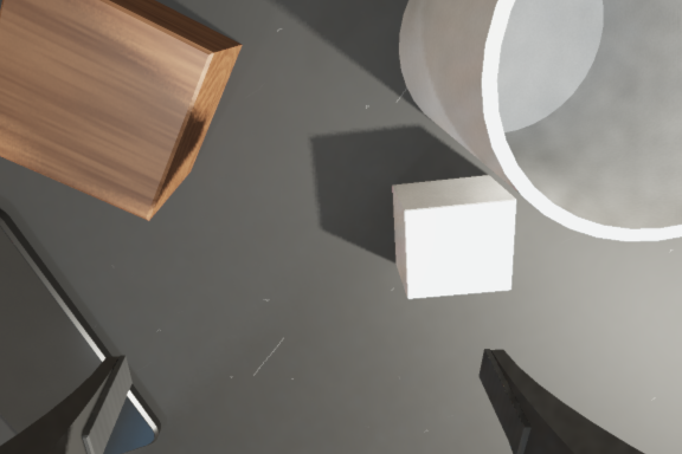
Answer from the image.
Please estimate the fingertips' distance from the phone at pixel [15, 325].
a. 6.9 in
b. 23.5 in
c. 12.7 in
a
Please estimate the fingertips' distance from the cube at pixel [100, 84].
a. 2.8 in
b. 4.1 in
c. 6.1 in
b
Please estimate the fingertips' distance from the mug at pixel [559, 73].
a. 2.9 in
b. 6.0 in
b
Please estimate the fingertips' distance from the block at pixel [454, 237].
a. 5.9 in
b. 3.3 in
b
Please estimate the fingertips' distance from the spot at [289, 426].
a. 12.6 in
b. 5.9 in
b
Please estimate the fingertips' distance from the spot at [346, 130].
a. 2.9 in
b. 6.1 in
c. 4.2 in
c
